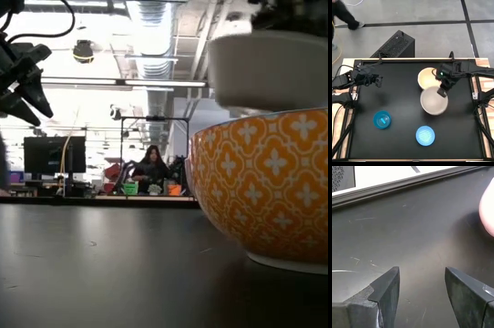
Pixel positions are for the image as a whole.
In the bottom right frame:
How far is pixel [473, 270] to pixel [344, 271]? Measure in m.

A straight line from pixel [473, 270] to pixel [344, 271] would be 0.263 metres long.

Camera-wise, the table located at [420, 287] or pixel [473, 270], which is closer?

In this photo, of the table located at [420, 287] and pixel [473, 270], the one closer to the camera is the table located at [420, 287].

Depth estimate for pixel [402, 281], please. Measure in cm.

In this image, the depth of pixel [402, 281] is roughly 26.6 centimetres.

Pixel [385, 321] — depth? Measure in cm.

In camera coordinates, pixel [385, 321] has a depth of 6.7 centimetres.

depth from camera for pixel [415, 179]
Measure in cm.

Along the camera's viewing axis, pixel [415, 179] is 38.6 centimetres out.

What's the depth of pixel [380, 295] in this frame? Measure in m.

Seen from the camera, pixel [380, 295] lies at a depth of 0.063 metres.

